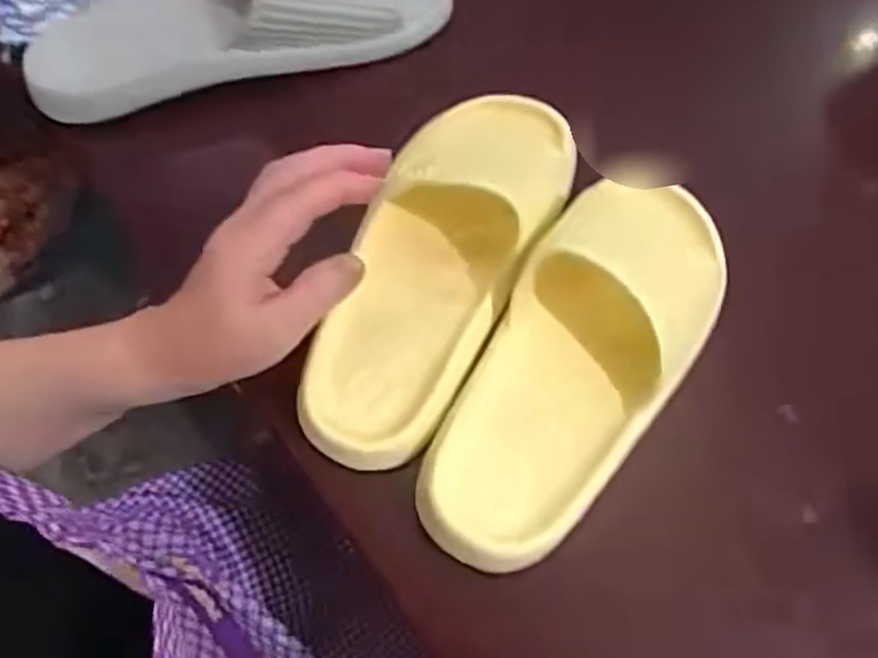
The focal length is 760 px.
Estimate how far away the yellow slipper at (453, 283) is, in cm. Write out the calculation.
Opposite edges: (529, 97), (324, 453)
Physical size across the line of sight ≈ 23.6 cm
Size in pixels = sqrt((529 - 324)^2 + (453 - 97)^2) = 411 px
Depth = focal length * physical size / size in pixels = 760 * 23.6 / 411 = 43.6 cm
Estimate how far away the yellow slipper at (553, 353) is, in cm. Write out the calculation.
Opposite edges: (688, 190), (446, 553)
Physical size across the line of sight ≈ 24.3 cm
Size in pixels = sqrt((688 - 446)^2 + (553 - 190)^2) = 436 px
Depth = focal length * physical size / size in pixels = 760 * 24.3 / 436 = 42.4 cm
